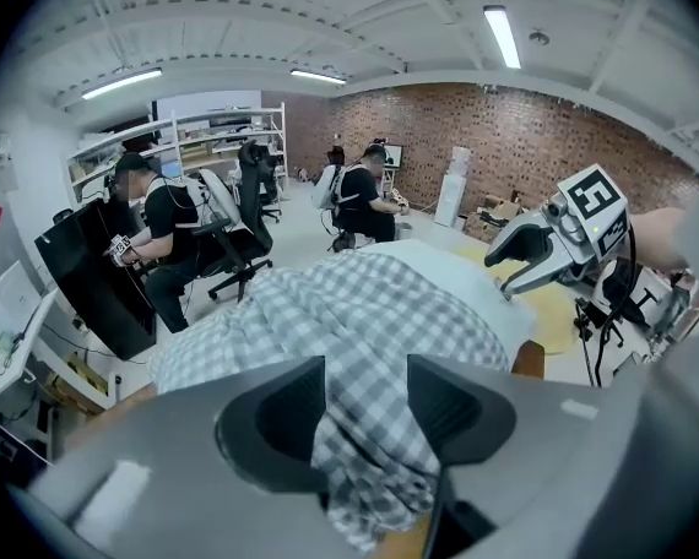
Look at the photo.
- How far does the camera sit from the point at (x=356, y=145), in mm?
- Maybe 3614 millimetres.
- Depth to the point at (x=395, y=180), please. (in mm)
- The camera is 3369 millimetres from the point at (x=395, y=180).
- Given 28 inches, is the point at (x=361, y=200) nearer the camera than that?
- no
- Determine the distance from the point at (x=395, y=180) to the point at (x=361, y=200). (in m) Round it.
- It comes to 2.44 metres.
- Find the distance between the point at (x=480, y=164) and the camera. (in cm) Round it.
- It's about 224 centimetres away.
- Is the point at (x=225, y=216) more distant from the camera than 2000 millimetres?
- no
